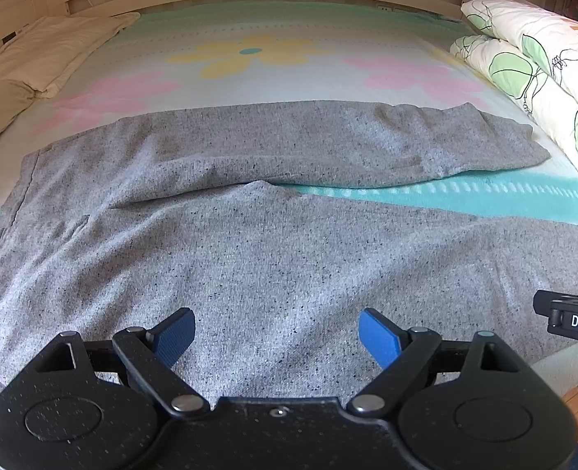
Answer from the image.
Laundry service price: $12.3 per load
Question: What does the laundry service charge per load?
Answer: It charges $12.3 per load.

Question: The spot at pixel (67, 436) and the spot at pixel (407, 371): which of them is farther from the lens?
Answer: the spot at pixel (407, 371)

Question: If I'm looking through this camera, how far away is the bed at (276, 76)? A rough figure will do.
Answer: about 498 millimetres

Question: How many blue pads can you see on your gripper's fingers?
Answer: There are two blue pads.

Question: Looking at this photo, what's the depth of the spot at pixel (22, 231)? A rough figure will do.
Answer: about 250 millimetres

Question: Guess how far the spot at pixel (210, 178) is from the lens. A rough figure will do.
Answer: about 283 millimetres

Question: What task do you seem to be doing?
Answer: I seem to be spreading out or folding a grey cloth on a bed.

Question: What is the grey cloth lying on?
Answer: A bed with a floral sheet

